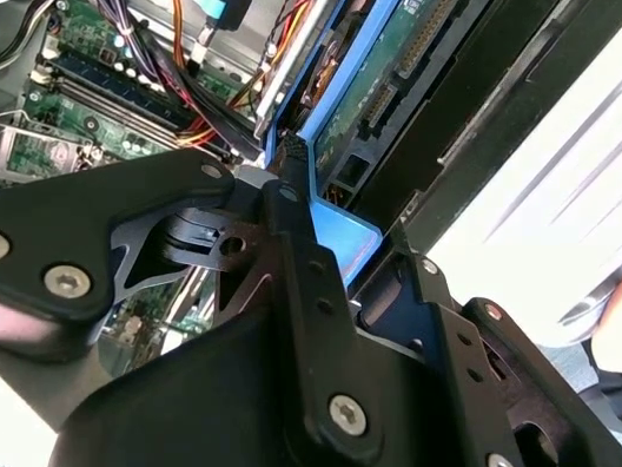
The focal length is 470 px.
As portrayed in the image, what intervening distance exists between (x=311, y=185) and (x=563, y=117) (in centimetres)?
32.7

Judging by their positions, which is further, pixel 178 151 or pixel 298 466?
pixel 178 151

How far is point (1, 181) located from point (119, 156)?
0.109 m

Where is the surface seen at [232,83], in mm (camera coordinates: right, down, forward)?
(-59, -113, 349)

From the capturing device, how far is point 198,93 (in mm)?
284

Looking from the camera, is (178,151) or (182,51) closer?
(178,151)

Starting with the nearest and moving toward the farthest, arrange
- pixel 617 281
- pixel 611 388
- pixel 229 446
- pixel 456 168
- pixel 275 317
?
pixel 229 446 → pixel 275 317 → pixel 456 168 → pixel 617 281 → pixel 611 388

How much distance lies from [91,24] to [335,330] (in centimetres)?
32.8

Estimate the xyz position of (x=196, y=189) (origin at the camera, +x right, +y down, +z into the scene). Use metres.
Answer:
(-0.025, -0.009, 0.100)

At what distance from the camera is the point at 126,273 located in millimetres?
93

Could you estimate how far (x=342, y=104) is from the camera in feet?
0.491

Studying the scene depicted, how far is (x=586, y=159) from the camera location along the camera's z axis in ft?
1.315

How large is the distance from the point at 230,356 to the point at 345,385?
0.058 feet

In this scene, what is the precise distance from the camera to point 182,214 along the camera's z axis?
103 millimetres

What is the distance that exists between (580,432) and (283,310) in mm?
61

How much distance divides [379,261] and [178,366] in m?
0.081

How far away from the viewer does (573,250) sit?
449 millimetres

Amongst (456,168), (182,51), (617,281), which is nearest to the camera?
(456,168)

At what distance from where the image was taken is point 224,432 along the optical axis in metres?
0.060

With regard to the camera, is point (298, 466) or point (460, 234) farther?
point (460, 234)

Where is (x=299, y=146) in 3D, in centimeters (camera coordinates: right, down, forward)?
(-0.4, -3.0, 15.9)

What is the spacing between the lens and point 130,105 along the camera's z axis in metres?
0.332

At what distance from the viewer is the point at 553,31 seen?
18.5cm
